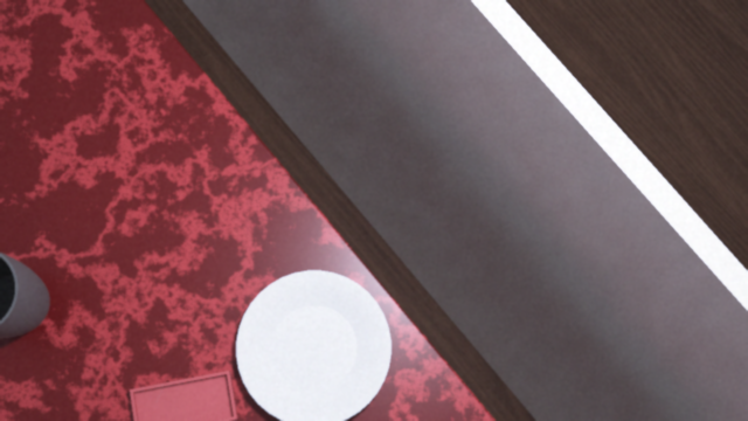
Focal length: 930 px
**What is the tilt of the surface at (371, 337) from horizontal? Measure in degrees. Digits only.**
28

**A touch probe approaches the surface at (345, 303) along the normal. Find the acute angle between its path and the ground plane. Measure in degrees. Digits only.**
62

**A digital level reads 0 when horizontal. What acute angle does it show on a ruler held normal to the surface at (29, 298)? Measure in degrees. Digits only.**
1

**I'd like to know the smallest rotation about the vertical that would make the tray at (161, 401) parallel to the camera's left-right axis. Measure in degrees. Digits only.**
11

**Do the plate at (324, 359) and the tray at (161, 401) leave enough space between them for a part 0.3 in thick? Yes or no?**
Yes.

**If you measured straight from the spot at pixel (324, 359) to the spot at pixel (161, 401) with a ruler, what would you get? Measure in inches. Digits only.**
6.7

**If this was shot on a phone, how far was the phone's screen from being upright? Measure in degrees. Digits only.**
79

